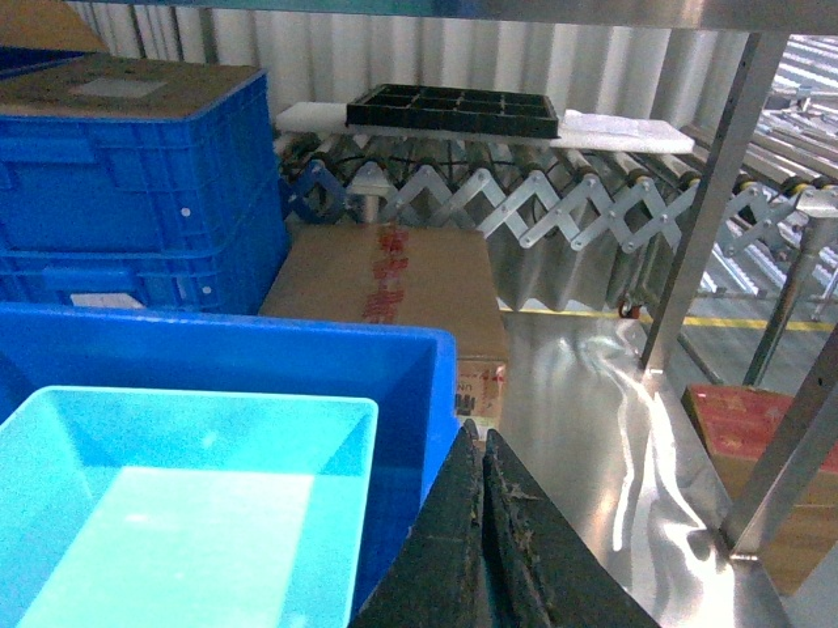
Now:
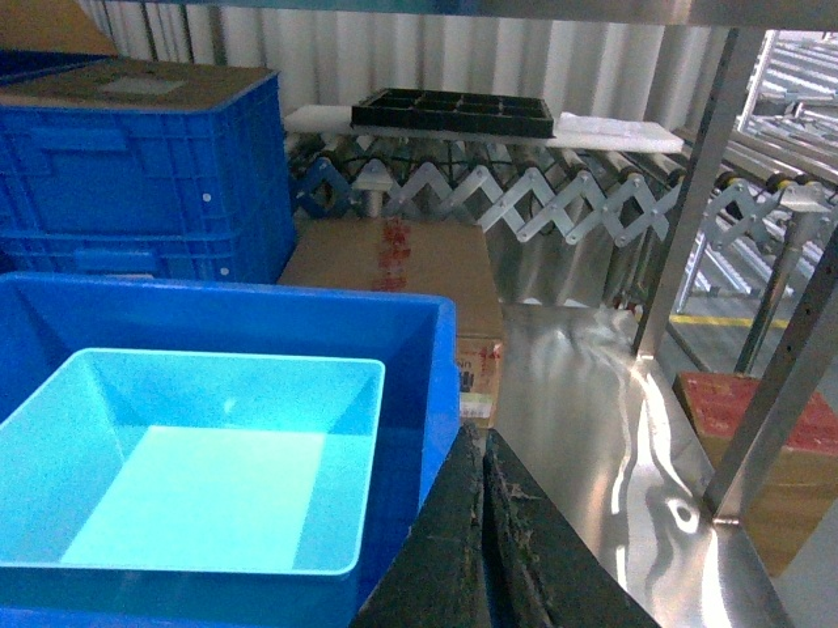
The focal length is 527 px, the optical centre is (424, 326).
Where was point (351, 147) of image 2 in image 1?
[347, 145]
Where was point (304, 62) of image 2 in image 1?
[297, 56]
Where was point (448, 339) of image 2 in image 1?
[448, 383]
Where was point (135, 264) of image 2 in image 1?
[110, 284]
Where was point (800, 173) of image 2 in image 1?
[817, 176]
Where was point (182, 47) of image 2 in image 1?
[171, 40]
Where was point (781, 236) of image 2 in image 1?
[796, 242]
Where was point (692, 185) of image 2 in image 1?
[708, 193]
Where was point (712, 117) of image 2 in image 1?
[731, 121]
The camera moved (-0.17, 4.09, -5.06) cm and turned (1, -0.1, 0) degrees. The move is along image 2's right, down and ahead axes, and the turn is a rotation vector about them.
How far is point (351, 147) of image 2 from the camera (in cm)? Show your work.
Match in image 1: (347, 145)
Lens distortion: small
Without the rotation = (347, 145) rotated by (-1, 0.1, 0) degrees = (348, 155)
Parallax in y = 155 − 147 = 8 px, too small to triangulate
Depth by eye ≈ 118.5 cm
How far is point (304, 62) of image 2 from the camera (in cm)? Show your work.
Match in image 1: (297, 56)
Lens distortion: small
Without the rotation = (297, 56) rotated by (-1, 0.1, 0) degrees = (299, 68)
Parallax in y = 68 − 62 = 6 px, too small to triangulate
Depth by eye ≈ 158.8 cm
